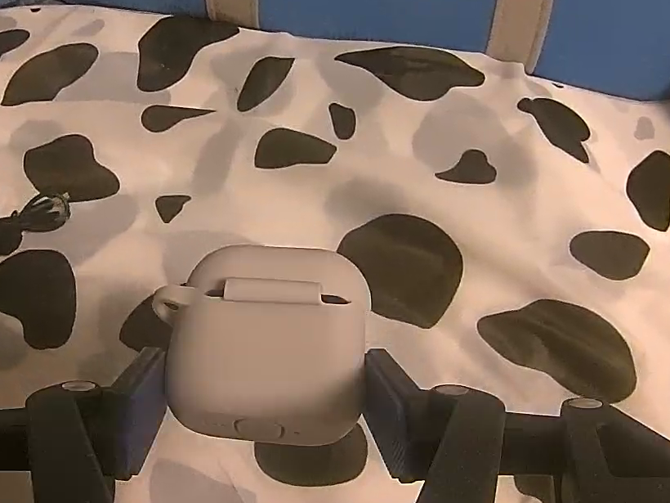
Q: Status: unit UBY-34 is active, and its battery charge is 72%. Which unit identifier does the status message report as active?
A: The status message reports that unit UBY-34 is active.
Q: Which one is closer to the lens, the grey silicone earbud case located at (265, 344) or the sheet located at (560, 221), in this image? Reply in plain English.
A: The grey silicone earbud case is closest.
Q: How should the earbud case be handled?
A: It should be held gently by its sides with even pressure, so that it neither slips nor is squeezed excessively.
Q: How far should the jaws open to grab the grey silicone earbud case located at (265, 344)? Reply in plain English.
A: I'd estimate 4.3 cm.
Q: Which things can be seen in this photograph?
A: The photograph shows a pale earbud case, a white fabric with dark patches, part of a dark cord-like object, a blue surface with beige strips, and a black gripper.
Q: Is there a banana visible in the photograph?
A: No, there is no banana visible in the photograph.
